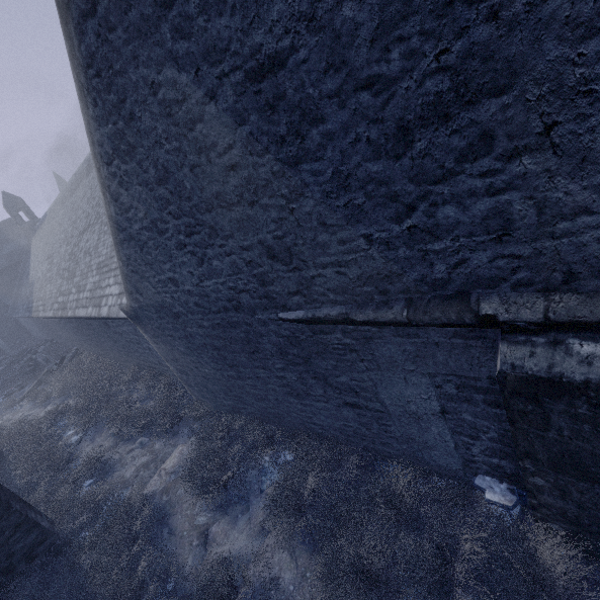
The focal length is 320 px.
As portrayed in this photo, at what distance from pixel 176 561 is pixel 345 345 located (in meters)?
4.47

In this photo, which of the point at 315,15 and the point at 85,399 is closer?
the point at 315,15

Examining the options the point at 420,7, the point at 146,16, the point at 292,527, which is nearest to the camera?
the point at 420,7

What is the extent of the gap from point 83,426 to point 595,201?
12.5 metres

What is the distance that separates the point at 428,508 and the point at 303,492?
5.75 feet

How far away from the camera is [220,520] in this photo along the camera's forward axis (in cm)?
535

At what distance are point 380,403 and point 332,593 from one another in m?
2.17

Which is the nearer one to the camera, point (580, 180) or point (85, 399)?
point (580, 180)

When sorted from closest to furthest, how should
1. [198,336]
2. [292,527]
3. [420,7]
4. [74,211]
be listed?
[420,7]
[292,527]
[198,336]
[74,211]

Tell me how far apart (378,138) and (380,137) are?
0.05 feet

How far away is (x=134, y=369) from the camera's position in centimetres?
1179

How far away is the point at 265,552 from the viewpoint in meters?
4.52

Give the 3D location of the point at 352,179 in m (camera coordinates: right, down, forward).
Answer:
(0.41, -0.93, 2.52)

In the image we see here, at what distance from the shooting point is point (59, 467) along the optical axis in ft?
28.0

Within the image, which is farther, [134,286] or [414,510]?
[134,286]

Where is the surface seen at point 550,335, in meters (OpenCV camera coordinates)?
(1.74, 0.25, 2.29)

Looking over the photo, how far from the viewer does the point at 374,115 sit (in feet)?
7.15

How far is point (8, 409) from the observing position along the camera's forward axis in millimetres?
15641

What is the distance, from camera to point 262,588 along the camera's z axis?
4058 millimetres

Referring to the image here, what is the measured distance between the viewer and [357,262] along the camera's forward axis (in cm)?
297

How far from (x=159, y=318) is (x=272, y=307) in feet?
10.3

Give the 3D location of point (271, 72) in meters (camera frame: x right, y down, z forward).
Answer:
(-0.21, -1.66, 2.36)

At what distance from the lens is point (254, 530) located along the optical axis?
16.1ft
